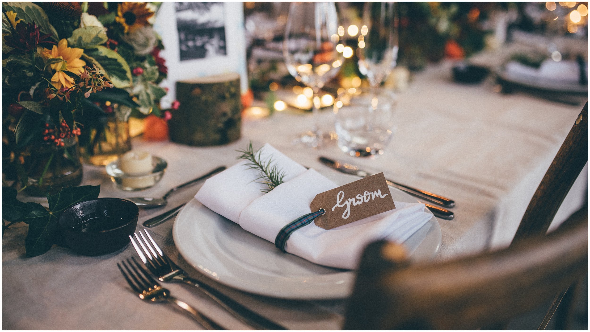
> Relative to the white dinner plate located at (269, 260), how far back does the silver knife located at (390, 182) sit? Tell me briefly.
It's 0.181 metres farther away.
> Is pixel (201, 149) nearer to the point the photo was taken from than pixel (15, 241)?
no
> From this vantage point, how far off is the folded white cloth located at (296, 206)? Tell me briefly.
About 0.484 metres from the camera.
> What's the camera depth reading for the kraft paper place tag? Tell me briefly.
Around 0.477 metres.
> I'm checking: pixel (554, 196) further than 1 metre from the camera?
no
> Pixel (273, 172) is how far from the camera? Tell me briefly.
About 0.538 metres.
